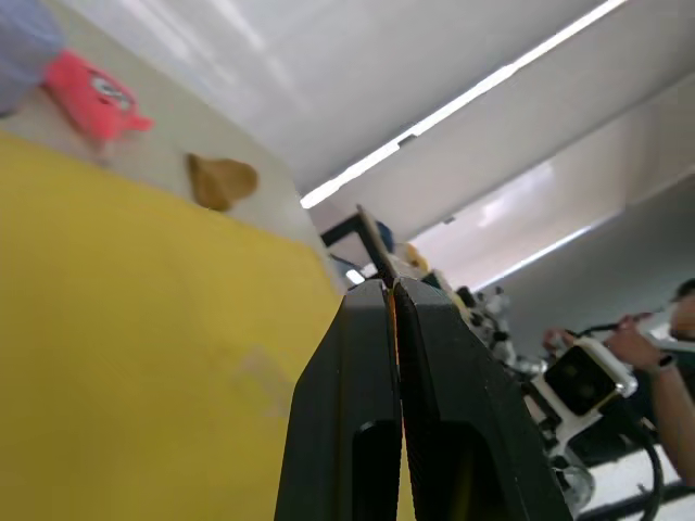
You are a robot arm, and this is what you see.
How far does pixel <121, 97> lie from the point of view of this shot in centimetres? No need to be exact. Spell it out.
Forty-three centimetres
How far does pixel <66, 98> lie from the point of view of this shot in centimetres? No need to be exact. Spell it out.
Thirty-seven centimetres
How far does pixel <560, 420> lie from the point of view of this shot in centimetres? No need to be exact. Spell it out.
Thirty-three centimetres
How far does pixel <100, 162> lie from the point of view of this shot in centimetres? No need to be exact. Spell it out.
Thirty-eight centimetres
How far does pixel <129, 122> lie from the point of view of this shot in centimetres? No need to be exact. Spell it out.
Forty-three centimetres
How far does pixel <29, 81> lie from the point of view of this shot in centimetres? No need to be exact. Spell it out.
Thirty-one centimetres
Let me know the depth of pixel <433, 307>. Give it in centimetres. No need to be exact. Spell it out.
Eight centimetres
